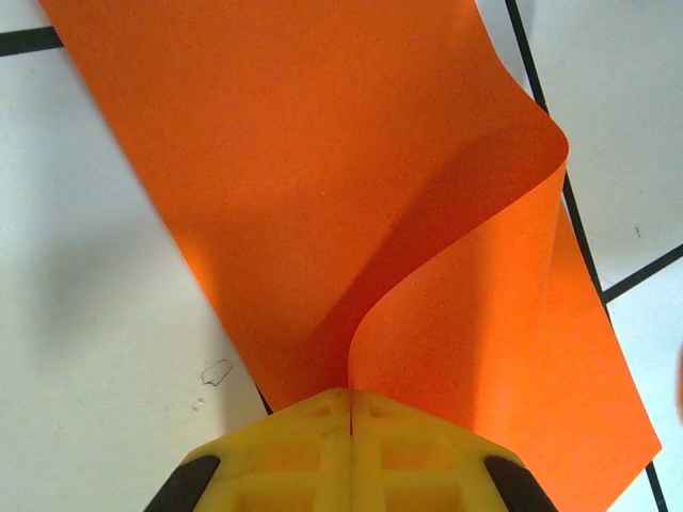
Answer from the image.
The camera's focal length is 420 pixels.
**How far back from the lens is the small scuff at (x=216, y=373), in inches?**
3.4

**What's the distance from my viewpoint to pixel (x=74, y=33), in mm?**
77

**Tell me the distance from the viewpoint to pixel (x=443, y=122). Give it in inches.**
4.2

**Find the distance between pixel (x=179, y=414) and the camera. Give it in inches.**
3.3

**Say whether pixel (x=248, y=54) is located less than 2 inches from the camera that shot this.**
no

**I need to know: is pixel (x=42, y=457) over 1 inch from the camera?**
yes

